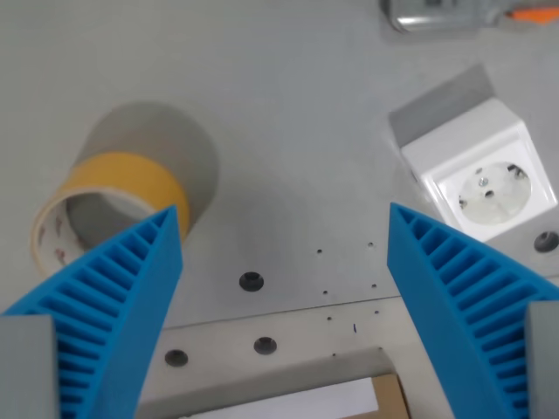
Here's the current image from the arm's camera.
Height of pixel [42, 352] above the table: 25.0 cm
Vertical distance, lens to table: 32.0 cm
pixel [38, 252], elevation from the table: 4.9 cm
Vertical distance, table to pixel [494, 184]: 3.3 cm
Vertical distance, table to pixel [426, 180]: 4.8 cm
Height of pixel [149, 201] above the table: 4.7 cm
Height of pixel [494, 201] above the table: 3.7 cm
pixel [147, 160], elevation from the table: 0.0 cm
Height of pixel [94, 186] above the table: 4.7 cm
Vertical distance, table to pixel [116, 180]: 3.9 cm
